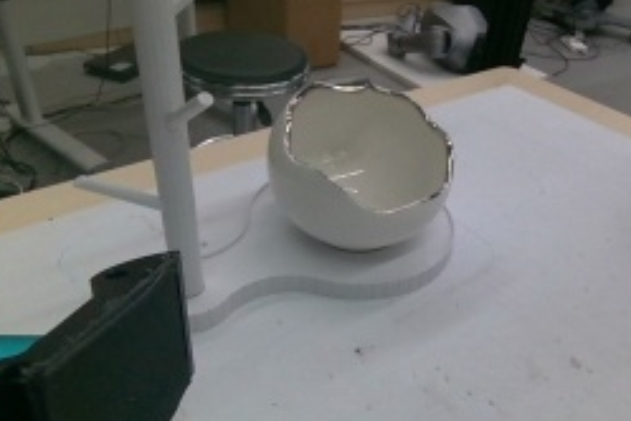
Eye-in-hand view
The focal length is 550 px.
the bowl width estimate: 0.13 meters
